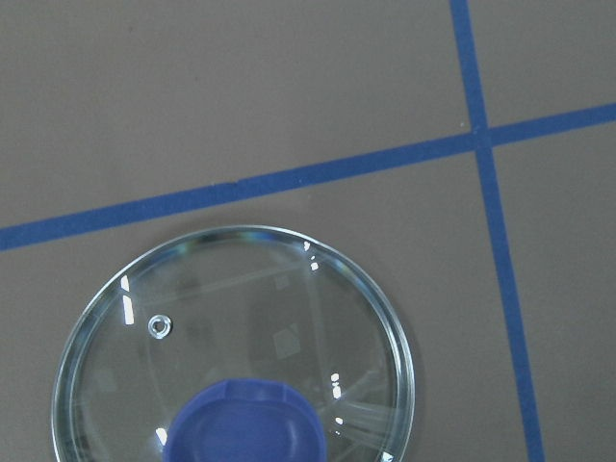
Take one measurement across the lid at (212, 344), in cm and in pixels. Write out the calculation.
True size ≈ 17.0 cm
Edge pixels: (67, 344), (407, 344)
Size in pixels = 407 - 67 = 340 px
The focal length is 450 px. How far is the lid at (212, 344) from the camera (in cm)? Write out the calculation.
Distance = focal length * true size / size in pixels = 450 * 17.0 / 340 = 22.5 cm
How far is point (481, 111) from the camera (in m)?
0.242
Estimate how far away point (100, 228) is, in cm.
21.3
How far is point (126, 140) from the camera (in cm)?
21.2
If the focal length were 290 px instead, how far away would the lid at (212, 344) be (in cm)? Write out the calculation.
Distance = focal length * true size / size in pixels = 290 * 17.0 / 340 = 14.5 cm
